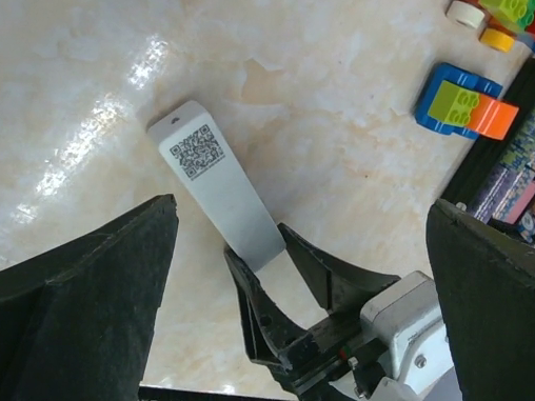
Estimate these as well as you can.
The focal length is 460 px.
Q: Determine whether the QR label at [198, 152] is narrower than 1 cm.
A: No
